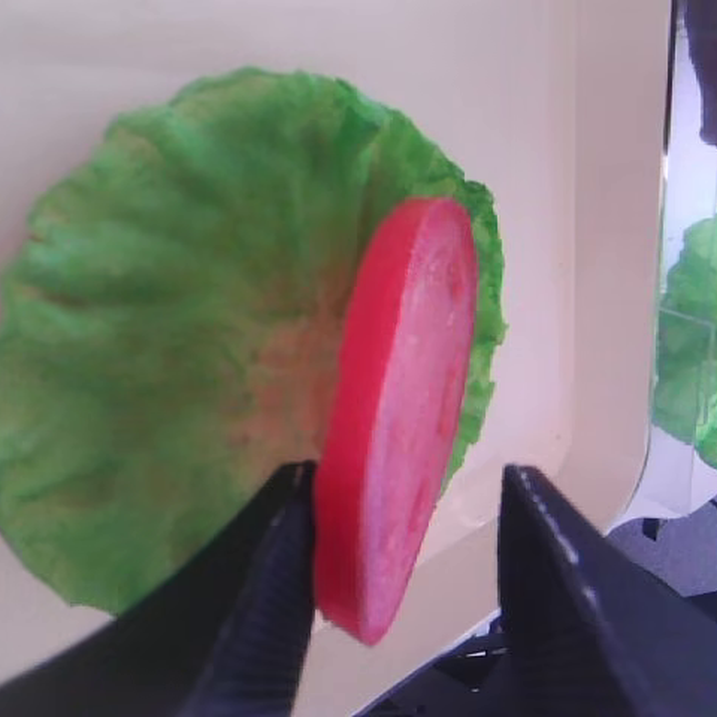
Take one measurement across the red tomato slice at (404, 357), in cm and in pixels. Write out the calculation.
Physical size ~ 6.7 cm
Edge pixels: (350, 634), (436, 197)
Size in the image = sqrt((436 - 350)**2 + (634 - 197)**2) = 445 px
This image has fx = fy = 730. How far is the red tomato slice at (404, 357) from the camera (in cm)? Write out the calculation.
Depth = focal length * physical size / size in the image = 730 * 6.7 / 445 = 11.0 cm
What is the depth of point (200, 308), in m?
0.14
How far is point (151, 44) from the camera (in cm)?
13.7
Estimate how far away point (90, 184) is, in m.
0.12
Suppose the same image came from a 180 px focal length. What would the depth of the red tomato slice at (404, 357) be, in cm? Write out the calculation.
Depth = focal length * physical size / size in the image = 180 * 6.7 / 445 = 2.7 cm
